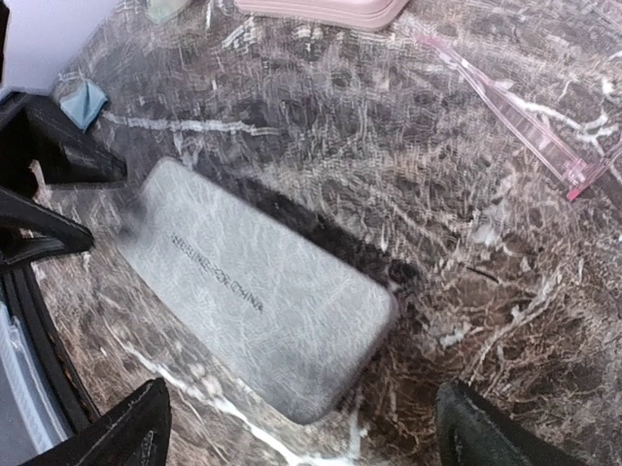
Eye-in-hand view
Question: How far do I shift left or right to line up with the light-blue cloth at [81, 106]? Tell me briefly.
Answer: Looks like 27.0 centimetres to the left.

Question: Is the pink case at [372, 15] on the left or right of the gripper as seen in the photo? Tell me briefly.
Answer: Right, no doubt.

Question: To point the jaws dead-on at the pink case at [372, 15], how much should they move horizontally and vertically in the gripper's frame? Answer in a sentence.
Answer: It's 4.7 centimetres to the right and 14.0 centimetres up.

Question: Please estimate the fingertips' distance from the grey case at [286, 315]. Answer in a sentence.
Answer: That's about 4.2 centimetres.

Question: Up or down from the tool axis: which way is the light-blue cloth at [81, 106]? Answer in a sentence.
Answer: It's up.

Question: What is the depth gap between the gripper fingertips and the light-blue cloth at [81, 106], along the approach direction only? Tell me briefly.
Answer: Approx. 29.6 centimetres.

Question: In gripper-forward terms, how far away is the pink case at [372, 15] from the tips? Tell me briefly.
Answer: Something like 17.4 centimetres.

